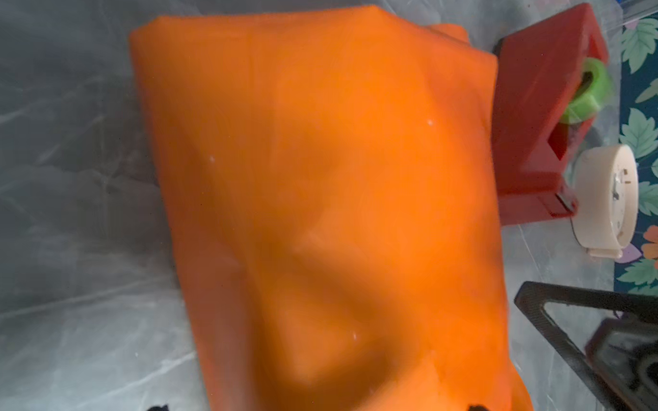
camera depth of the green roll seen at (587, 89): 249 mm.
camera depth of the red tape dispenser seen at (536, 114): 251 mm.
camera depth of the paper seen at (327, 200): 95 mm.
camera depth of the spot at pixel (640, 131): 568 mm.
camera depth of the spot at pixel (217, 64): 90 mm.
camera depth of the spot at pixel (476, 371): 131 mm.
